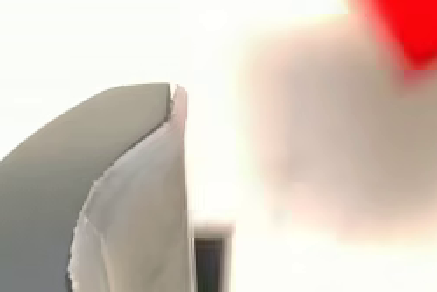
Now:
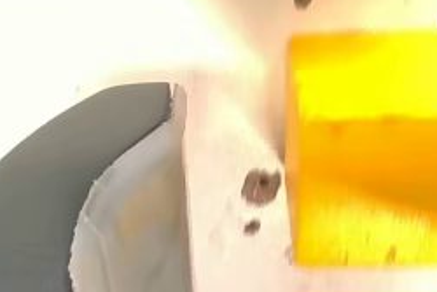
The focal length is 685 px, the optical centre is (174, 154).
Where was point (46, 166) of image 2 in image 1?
on the gripper
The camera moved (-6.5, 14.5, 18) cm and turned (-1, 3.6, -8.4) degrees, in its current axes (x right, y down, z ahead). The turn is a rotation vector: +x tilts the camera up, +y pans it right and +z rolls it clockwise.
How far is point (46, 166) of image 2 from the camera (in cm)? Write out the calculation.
Match in image 1: it moves with the camera, so can't triangulate
Estimated depth ≈ 9.4 cm
